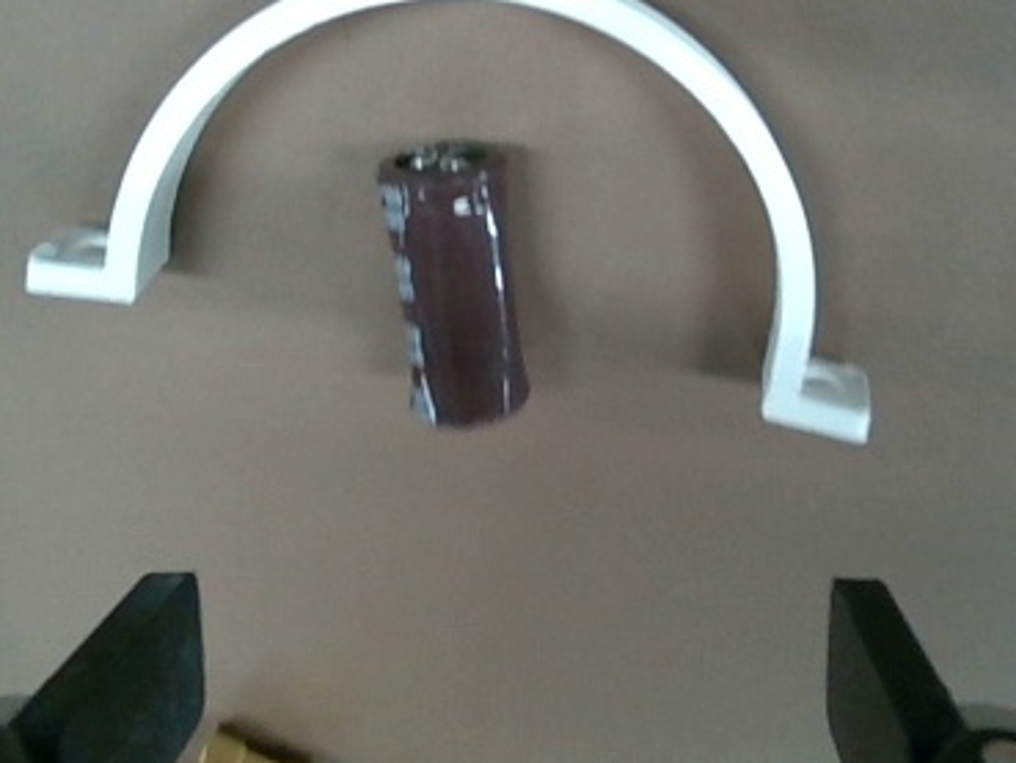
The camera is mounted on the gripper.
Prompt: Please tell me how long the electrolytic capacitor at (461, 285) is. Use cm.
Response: Roughly 6.5cm at its longest.

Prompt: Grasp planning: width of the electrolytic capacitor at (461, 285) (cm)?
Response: Maybe 2.5cm.

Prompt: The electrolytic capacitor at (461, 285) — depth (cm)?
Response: I'd estimate 23.8cm.

